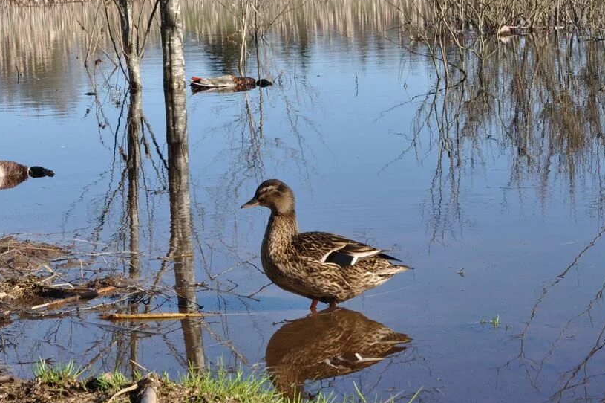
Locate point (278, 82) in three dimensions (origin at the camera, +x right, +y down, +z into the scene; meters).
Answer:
(-0.38, -1.84, 15.74)

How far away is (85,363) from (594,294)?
2803mm

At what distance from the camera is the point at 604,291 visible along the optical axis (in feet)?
19.0

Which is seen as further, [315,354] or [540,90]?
[540,90]

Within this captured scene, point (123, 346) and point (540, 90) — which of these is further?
point (540, 90)

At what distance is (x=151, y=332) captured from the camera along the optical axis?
5257 mm

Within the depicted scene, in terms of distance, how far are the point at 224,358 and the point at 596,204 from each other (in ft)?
12.8

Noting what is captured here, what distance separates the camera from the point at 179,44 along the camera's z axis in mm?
10011

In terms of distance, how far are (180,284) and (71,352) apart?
1.21m

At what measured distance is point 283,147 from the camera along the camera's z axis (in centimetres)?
1063

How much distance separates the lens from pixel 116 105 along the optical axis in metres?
14.0

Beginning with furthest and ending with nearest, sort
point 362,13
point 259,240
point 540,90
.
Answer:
point 362,13, point 540,90, point 259,240

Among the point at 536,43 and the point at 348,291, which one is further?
the point at 536,43

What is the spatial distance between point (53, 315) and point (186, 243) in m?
1.66

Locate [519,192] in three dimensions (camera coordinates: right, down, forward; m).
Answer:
(1.73, -0.07, 8.21)

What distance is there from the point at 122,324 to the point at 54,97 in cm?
1019

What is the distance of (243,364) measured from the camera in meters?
4.90

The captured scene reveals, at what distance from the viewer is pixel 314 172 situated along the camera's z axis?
9.31m

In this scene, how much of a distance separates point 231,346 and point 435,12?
12.1m

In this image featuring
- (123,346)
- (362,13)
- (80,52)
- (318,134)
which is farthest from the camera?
(362,13)

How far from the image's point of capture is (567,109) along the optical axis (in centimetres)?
1209

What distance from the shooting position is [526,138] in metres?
10.5

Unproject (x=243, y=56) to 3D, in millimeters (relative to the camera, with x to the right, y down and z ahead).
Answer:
(-996, -2464, 17260)
